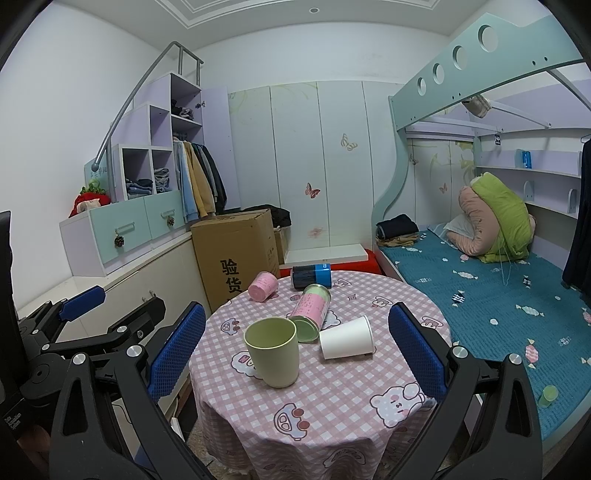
Look at the pink cup located at column 265, row 284. Is the pale green cup located at column 272, row 339 farther from the camera than that, or closer? Format: JSON -> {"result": "closer"}
Fingers open to 12 cm. Is the pink cup located at column 265, row 284 narrow enough for them? Format: JSON -> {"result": true}
Answer farther or closer: relative to the camera, which way must the pink cup located at column 265, row 284 move to reach the white paper cup located at column 349, row 339? Format: JSON -> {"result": "closer"}
